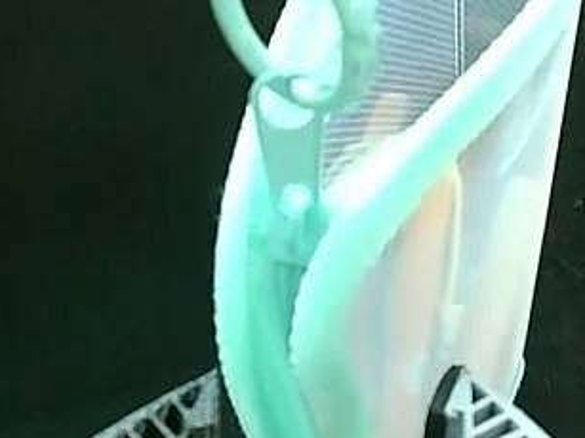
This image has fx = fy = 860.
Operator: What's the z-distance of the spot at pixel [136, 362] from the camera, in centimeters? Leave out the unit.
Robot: 33.0
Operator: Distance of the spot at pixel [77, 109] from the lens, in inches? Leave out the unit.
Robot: 14.7
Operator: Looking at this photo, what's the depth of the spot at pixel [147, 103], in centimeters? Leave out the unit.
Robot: 37.1
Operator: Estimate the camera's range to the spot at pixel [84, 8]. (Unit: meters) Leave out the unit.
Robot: 0.393
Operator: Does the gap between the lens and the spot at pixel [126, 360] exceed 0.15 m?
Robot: yes
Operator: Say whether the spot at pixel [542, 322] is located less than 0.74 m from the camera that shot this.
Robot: yes
